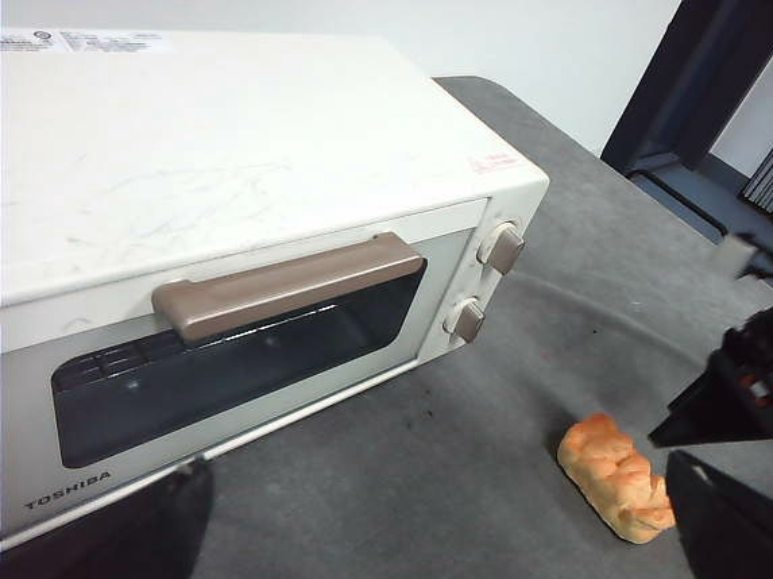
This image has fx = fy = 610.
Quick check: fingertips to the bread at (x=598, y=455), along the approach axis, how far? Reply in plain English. In the gripper's forward direction, the gap from the tips to the bread at (x=598, y=455) measures 31.6 cm.
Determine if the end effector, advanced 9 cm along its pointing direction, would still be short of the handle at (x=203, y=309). yes
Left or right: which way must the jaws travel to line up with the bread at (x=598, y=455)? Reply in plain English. The bread at (x=598, y=455) is positioned to the gripper's right.
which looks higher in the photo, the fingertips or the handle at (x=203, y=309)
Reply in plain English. The handle at (x=203, y=309) is higher in the photo.
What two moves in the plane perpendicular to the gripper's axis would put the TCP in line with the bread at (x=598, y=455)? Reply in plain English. To center the bread at (x=598, y=455) on the tool axis, the gripper moves 12.3 cm to the right and 19.8 cm down.
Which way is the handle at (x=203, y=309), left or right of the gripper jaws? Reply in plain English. Measured against the claw, the handle at (x=203, y=309) lies left.
